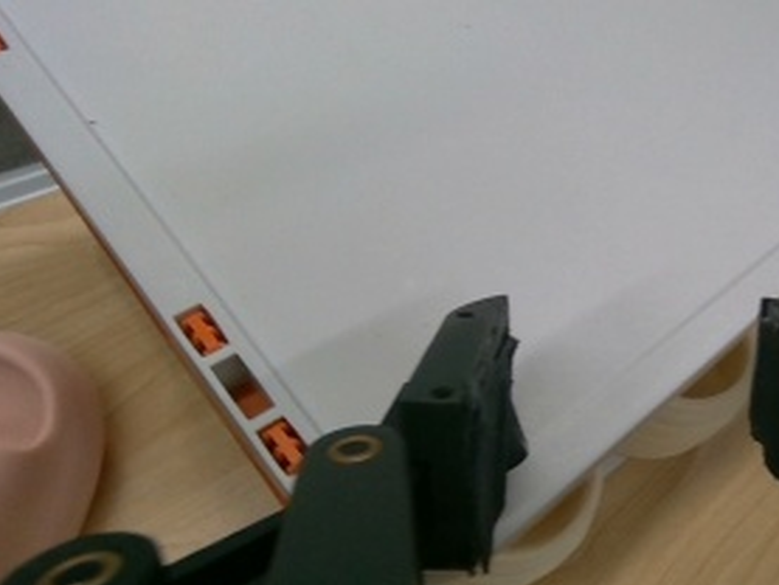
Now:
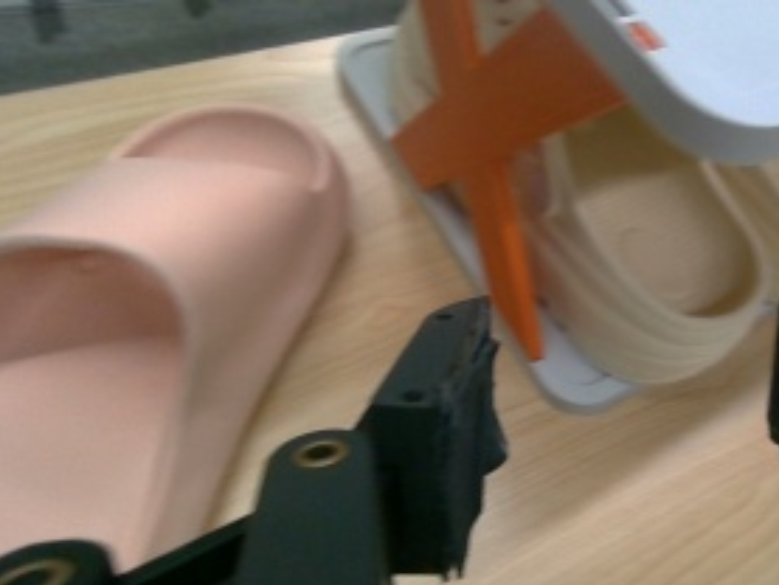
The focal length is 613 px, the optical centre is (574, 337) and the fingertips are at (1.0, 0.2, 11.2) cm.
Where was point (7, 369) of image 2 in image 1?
out of view
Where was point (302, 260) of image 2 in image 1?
[38, 514]
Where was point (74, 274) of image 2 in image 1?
out of view
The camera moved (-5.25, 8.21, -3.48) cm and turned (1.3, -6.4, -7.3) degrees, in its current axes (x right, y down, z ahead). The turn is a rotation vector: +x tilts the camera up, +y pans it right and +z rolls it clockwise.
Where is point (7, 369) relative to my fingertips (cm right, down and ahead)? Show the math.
Same point in image 1: out of view, so can't triangulate
Depth by eye ≈ 21.5 cm
Right of the camera ≈ -20.1 cm
Down from the camera ≈ 1.1 cm
Offset = (right, down, depth) - fingertips = (-20.1, 1.1, 21.5) - (1.0, 0.2, 11.2) = (-21.1, 0.9, 10.3) cm
Between the fingers? no
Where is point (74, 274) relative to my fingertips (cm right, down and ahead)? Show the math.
Same point in image 1: out of view, so can't triangulate
Depth by eye ≈ 24.1 cm
Right of the camera ≈ -19.9 cm
Down from the camera ≈ -2.5 cm
Offset = (right, down, depth) - fingertips = (-19.9, -2.5, 24.1) - (1.0, 0.2, 11.2) = (-20.9, -2.7, 12.9) cm
Between the fingers? no
